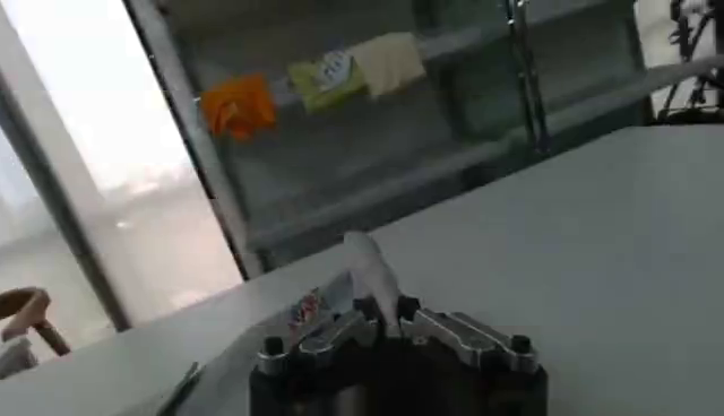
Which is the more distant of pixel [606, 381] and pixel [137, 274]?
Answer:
pixel [137, 274]
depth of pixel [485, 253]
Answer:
0.42m
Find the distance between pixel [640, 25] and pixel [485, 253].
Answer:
1.98m
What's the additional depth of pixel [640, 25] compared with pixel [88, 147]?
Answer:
0.25m
